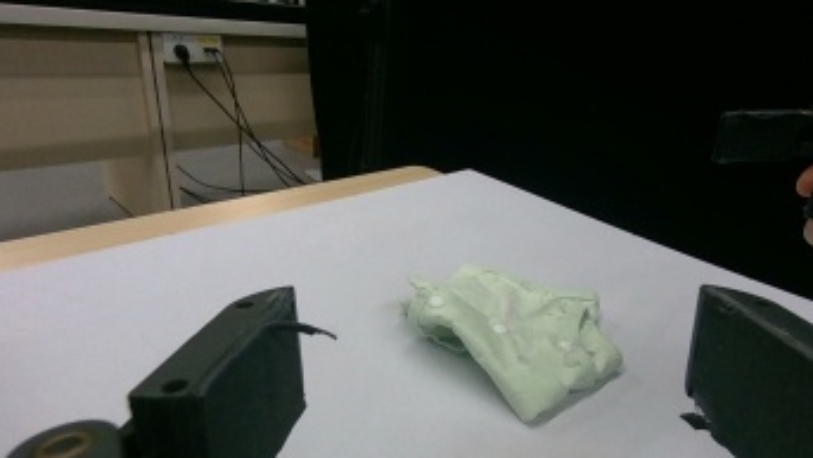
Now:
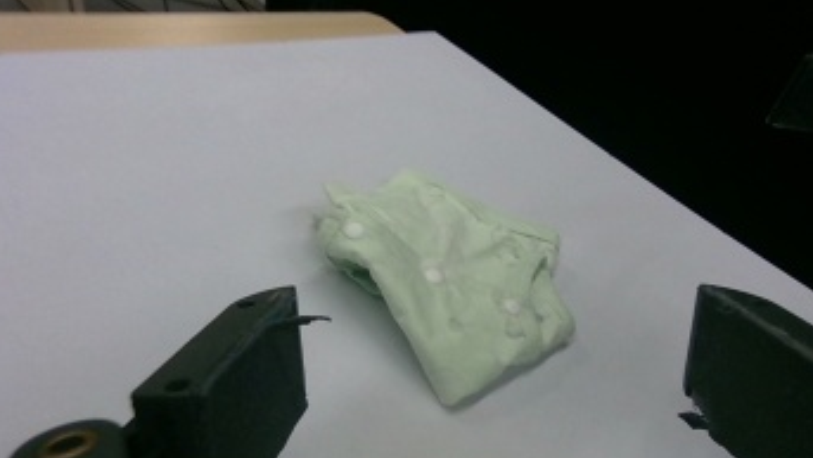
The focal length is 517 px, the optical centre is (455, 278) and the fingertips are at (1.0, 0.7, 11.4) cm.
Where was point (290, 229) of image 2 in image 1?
[387, 316]
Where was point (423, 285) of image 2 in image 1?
[493, 335]
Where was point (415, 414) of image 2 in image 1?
[502, 431]
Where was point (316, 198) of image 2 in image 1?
[403, 292]
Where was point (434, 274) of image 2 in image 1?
[500, 327]
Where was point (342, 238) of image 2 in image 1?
[428, 309]
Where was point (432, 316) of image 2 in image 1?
[504, 356]
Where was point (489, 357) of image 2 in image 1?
[554, 381]
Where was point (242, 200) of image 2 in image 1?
[348, 301]
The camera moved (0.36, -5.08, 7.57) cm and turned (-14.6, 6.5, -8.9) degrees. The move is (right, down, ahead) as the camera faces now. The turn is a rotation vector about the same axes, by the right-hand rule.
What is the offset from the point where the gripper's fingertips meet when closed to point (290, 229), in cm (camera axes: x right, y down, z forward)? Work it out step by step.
Match in image 1: (387, 316)
Lens distortion: small
Corrected for the turn = (387, 316) rotated by (14.6, -6.5, 8.9) degrees = (330, 167)
Disparity in y = 167 - 229 = -62 px
Pixels from centre = 167 - 278 = -111 px
Depth = (focal length * move down - pixels from centre * move ahead) / disparity = (517 * (-5.08) - (-111) * 7.57) / (-62) = (-2626.36 - (-840.27)) / (-62) = -1786.09 / (-62) = 28.8 cm
Right of the camera = (x - centre x) * depth / focal length = (290 - 455) * 28.8 / 517 = -9.2 cm
Down from the camera = (y - centre y) * depth / focal length = (229 - 278) * 28.8 / 517 = -2.7 cm
Offset = (right, down, depth) - fingertips = (-9.2, -2.7, 28.8) - (1.0, 0.7, 11.4) = (-10.2, -3.4, 17.4) cm
Between the fingers? no
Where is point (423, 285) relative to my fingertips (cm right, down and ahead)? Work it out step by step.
Match in image 1: (493, 335)
Lens distortion: small
Corrected for the turn = (493, 335) rotated by (14.6, -6.5, 8.9) degrees = (435, 204)
Disparity in y = 204 - 285 = -81 px
Pixels from centre = 204 - 278 = -74 px
Depth = (focal length * move down - pixels from centre * move ahead) / disparity = (517 * (-5.08) - (-74) * 7.57) / (-81) = (-2626.36 - (-560.18)) / (-81) = -2066.18 / (-81) = 25.5 cm
Right of the camera = (x - centre x) * depth / focal length = (423 - 455) * 25.5 / 517 = -1.6 cm
Down from the camera = (y - centre y) * depth / focal length = (285 - 278) * 25.5 / 517 = 0.3 cm
Offset = (right, down, depth) - fingertips = (-1.6, 0.3, 25.5) - (1.0, 0.7, 11.4) = (-2.6, -0.4, 14.1) cm
Between the fingers? no
